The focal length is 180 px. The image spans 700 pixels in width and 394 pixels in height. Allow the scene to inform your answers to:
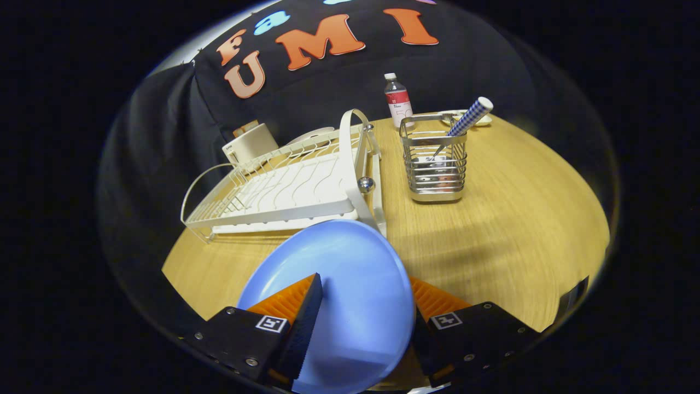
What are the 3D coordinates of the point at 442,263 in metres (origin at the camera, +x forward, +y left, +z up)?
(0.154, -0.087, -0.067)

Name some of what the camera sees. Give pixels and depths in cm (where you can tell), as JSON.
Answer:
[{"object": "steel slatted basket", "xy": [435, 163], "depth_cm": 18.1}, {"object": "wooden counter", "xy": [519, 219]}, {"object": "plate", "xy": [350, 296]}, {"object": "small bottle", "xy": [398, 100], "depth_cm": 35.1}, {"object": "cream mug-like container", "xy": [249, 145], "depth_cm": 51.3}, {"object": "white wire dish rack", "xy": [284, 191]}]

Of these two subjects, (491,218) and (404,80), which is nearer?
(491,218)

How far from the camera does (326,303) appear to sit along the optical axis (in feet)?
0.413

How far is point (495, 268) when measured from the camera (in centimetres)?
12.2

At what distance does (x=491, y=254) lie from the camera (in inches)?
5.33

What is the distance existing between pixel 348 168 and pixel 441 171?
11.0 cm

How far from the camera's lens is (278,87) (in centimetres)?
57.5

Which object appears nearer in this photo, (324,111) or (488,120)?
(488,120)

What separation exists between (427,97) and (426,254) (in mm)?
660

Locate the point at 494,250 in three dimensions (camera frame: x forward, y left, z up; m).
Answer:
(0.138, -0.143, -0.054)

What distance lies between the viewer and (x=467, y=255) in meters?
0.148

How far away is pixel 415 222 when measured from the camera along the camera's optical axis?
20.5 cm

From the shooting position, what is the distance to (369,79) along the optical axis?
50.7cm

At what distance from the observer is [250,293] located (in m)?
0.145

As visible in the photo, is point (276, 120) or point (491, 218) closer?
point (491, 218)

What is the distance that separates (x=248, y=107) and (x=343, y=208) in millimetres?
940

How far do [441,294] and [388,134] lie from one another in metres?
0.444
